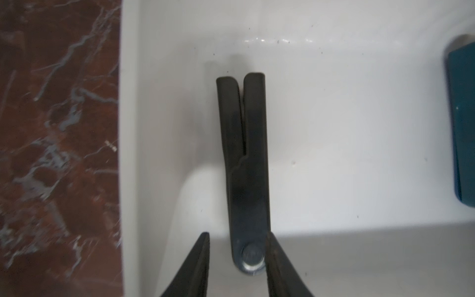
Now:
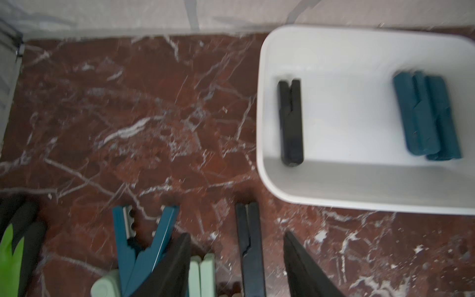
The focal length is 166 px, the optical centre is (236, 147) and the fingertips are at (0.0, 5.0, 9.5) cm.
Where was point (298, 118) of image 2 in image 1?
[260, 168]
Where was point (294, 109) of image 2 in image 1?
[249, 153]
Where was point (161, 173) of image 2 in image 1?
out of view
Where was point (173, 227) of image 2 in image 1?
out of view
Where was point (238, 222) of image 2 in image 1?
out of view
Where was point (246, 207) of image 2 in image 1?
out of view
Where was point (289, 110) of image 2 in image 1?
[241, 156]
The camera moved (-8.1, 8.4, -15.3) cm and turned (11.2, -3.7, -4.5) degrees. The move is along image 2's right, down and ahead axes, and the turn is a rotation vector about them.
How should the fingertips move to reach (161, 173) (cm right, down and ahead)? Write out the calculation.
Match in image 1: out of view, so can't triangulate
Depth ≈ 28.5 cm
Right of the camera ≈ -12.9 cm
Down from the camera ≈ 4.1 cm
Offset = (right, down, depth) - fingertips = (-12.9, 4.1, 28.5) - (0.0, 5.0, 9.5) = (-12.9, -0.9, 19.0) cm
Would closing now pinch that exact spot? no
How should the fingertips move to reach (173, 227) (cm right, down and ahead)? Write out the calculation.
Match in image 1: out of view, so can't triangulate
Depth ≈ 26.8 cm
Right of the camera ≈ -10.1 cm
Down from the camera ≈ 12.1 cm
Offset = (right, down, depth) - fingertips = (-10.1, 12.1, 26.8) - (0.0, 5.0, 9.5) = (-10.1, 7.1, 17.3) cm
Would closing now pinch that exact spot? no
